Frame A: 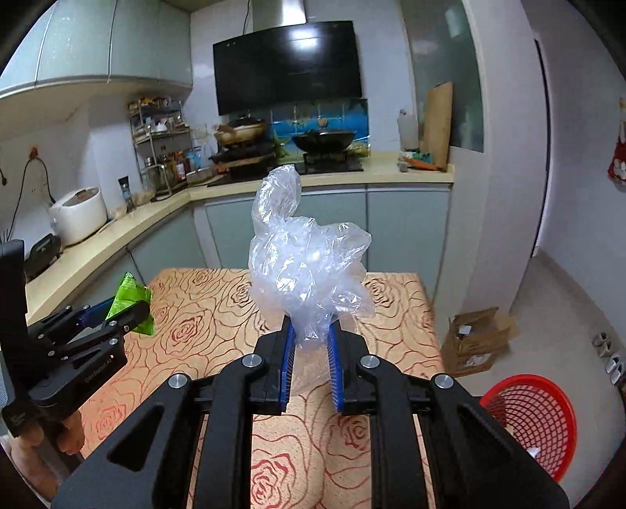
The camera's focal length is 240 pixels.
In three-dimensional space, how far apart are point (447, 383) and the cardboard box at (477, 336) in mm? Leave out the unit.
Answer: 983
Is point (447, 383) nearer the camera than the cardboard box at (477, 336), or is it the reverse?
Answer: point (447, 383)
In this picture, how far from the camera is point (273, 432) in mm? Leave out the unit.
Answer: 221
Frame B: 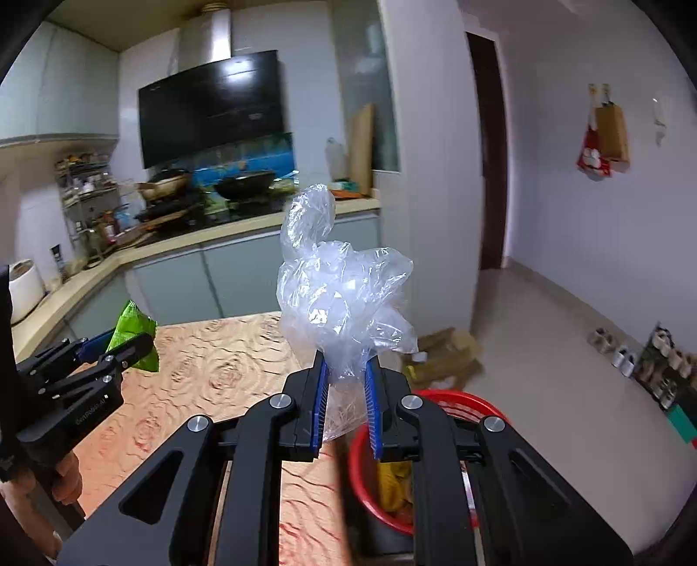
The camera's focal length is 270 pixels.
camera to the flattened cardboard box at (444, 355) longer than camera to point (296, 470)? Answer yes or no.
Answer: yes
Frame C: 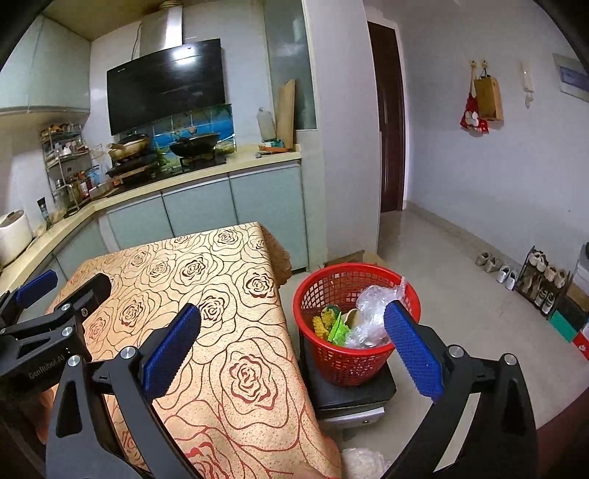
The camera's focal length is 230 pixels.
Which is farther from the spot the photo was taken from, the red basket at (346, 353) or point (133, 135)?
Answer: point (133, 135)
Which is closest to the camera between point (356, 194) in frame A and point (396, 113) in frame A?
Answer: point (356, 194) in frame A
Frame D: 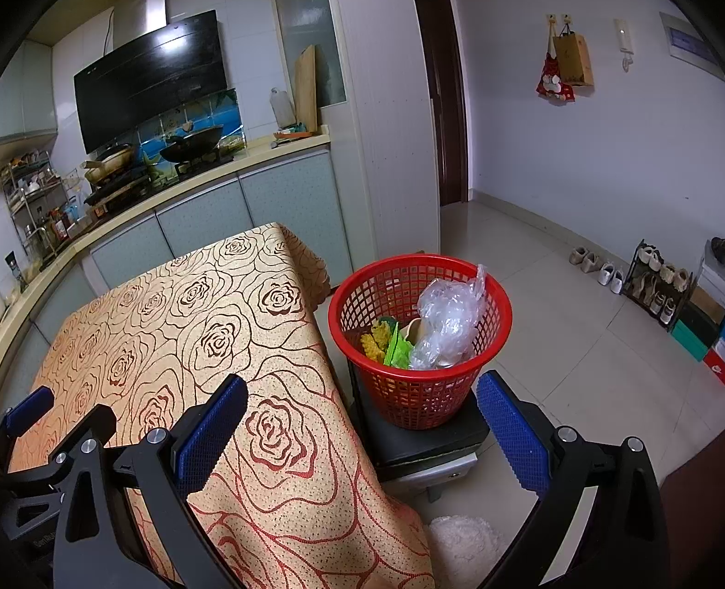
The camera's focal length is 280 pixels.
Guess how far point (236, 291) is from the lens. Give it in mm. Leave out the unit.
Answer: 374
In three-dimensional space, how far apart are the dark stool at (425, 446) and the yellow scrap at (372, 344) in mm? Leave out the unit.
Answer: 167
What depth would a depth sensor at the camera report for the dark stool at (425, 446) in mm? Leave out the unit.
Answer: 350
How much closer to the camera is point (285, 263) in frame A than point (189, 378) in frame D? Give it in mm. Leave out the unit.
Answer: 143
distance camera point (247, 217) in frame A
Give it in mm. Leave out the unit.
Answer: 1035
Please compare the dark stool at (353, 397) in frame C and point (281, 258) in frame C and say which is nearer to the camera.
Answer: dark stool at (353, 397) in frame C
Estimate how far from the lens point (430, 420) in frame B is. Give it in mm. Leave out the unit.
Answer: 68
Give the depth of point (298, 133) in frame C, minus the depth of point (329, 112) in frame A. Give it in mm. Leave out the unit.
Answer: -171
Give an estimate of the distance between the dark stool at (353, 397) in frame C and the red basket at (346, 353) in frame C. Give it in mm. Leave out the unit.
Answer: 189
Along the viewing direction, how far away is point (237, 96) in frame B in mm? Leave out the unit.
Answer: 1063
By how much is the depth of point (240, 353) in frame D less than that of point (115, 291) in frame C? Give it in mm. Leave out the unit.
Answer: 115
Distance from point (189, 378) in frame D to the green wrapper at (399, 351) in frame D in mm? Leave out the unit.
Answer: 238
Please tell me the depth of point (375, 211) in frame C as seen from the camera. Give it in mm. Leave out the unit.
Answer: 1113
